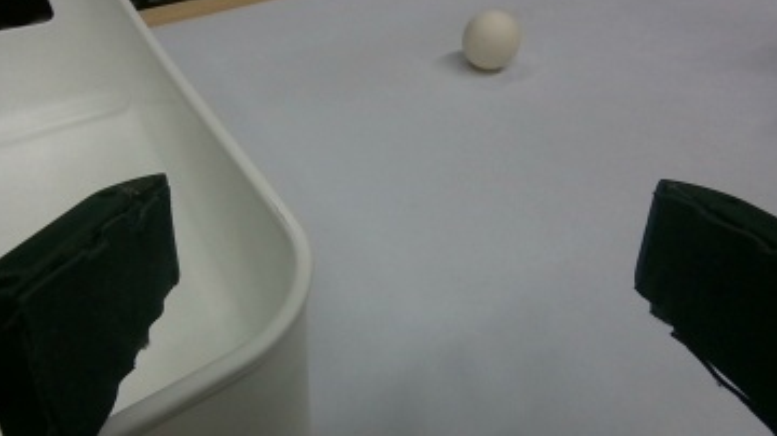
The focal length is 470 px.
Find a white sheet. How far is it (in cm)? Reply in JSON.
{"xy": [465, 180], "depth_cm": 24.8}
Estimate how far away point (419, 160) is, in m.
0.260
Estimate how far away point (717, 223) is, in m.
0.068
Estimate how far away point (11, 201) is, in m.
0.231
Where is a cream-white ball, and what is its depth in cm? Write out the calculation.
Pixel: (491, 42)
Endpoints: (491, 11), (491, 70)
Span in the image = 70 - 11 = 59 px
Physical span ≈ 3.9 cm
Distance = focal length · physical span / span in the image = 470 · 3.9 / 59 = 31.1 cm
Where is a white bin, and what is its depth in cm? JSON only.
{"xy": [55, 111], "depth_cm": 28.3}
